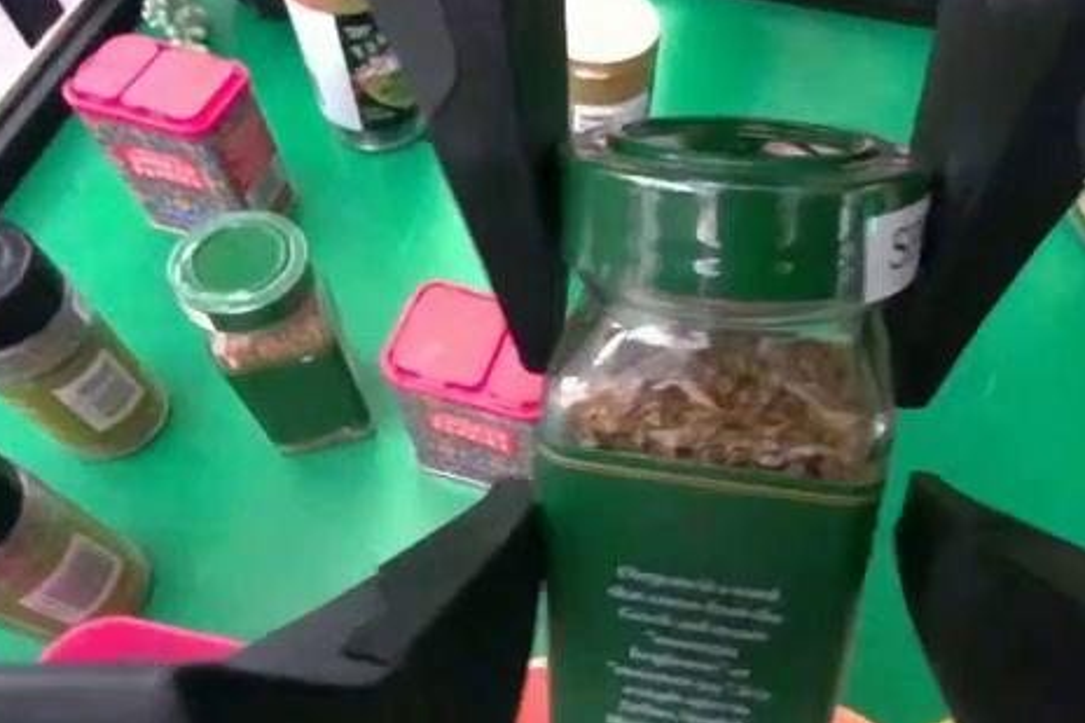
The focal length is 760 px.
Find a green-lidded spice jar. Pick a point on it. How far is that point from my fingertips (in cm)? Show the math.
Where the fingertips would meet: pixel (718, 516), depth ≈ 11.0 cm
Green-lidded spice jar: pixel (716, 427), depth ≈ 8.3 cm
Forward = object depth − fingertip depth = 8.3 − 11.0 = -2.7 cm
Right of the fingertips ≈ -0.3 cm
Down from the fingertips ≈ -1.4 cm
Total distance = √(forward² + right² + down²) = √((-2.7)² + (-0.3)² + (-1.4)²) = 3.1 cm
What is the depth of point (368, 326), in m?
0.374
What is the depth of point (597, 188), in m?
0.079
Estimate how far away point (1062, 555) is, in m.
0.077
